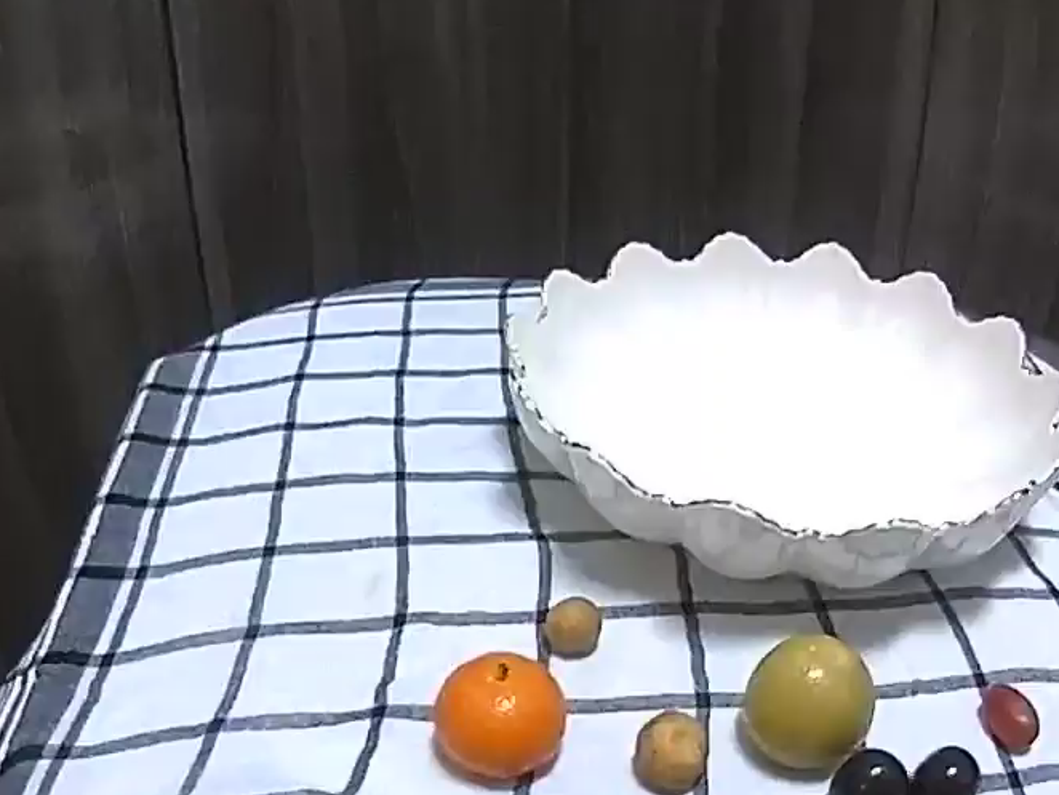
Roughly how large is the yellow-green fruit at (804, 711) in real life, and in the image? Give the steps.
True span: about 4.9 cm
Opposite edges: (777, 765), (840, 640)
Span in pixels = sqrt((840 - 777)^2 + (765 - 640)^2) = 140 px
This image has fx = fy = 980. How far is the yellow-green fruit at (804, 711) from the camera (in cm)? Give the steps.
Distance = focal length * true span / span in pixels = 980 * 4.9 / 140 = 34.3 cm
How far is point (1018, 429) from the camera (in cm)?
44.8
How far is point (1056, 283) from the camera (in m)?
0.688
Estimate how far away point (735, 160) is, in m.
0.856
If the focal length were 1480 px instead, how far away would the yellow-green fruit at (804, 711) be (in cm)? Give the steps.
Distance = focal length * true span / span in pixels = 1480 * 4.9 / 140 = 51.8 cm
